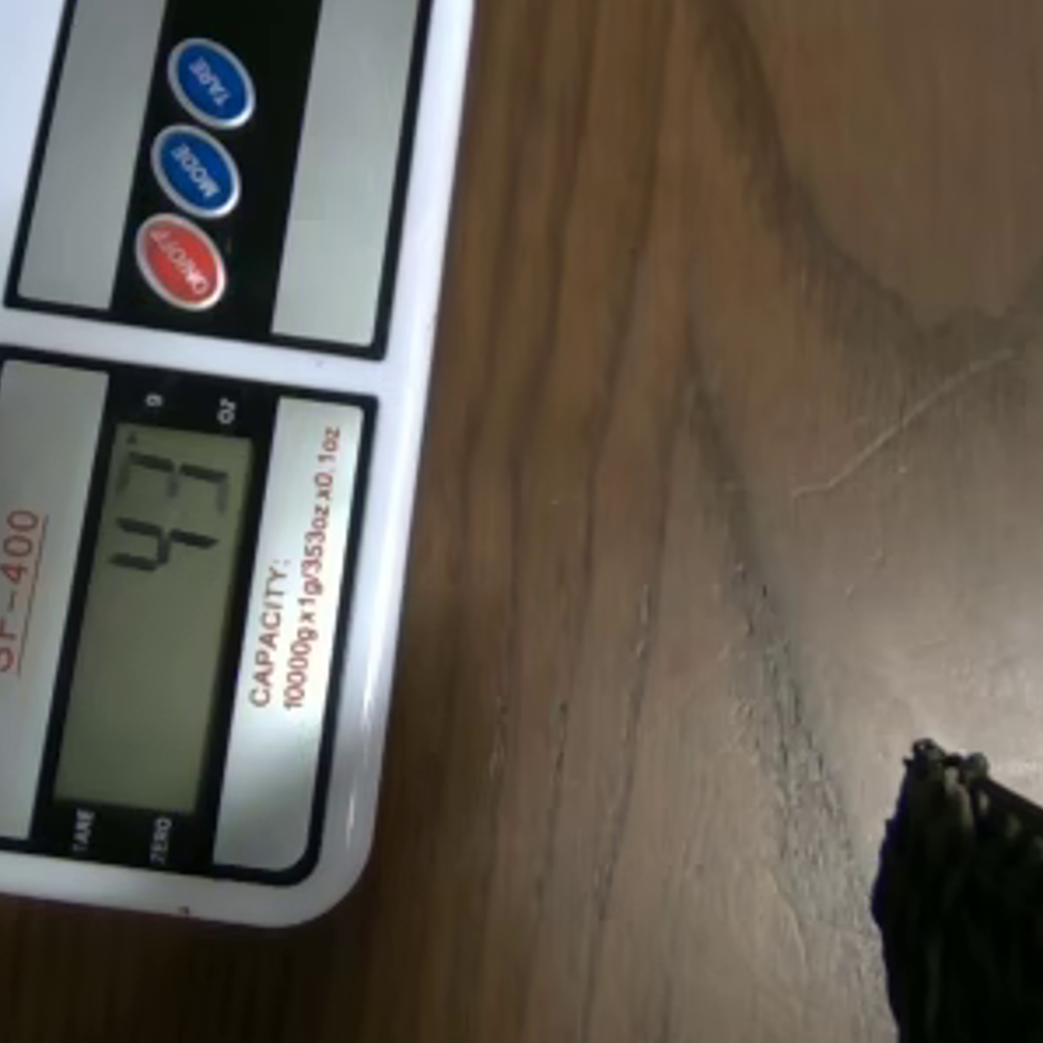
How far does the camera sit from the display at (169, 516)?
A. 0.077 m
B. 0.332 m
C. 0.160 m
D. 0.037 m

C

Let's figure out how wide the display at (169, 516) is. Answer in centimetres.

2.0 cm.

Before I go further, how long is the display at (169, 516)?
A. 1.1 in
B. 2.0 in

B

